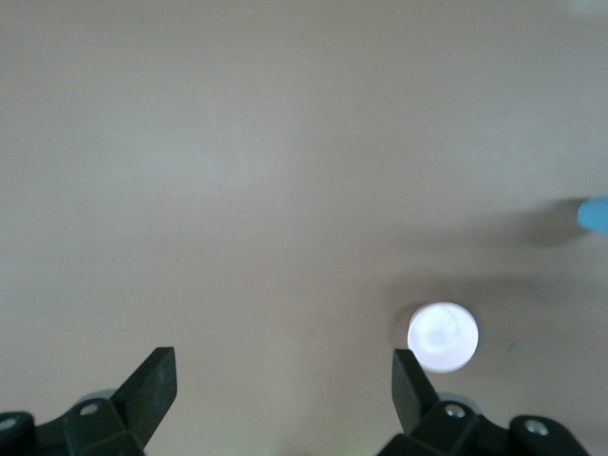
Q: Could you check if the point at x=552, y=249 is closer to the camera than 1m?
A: Yes.
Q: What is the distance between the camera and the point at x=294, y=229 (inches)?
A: Around 26.1in.
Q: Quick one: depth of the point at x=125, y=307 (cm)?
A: Around 69.9cm.
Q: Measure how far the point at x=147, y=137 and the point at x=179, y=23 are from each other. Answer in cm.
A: Around 20.4cm.
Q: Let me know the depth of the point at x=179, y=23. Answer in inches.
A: Around 24.9in.
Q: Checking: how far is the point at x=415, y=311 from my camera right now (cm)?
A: Around 66.9cm.
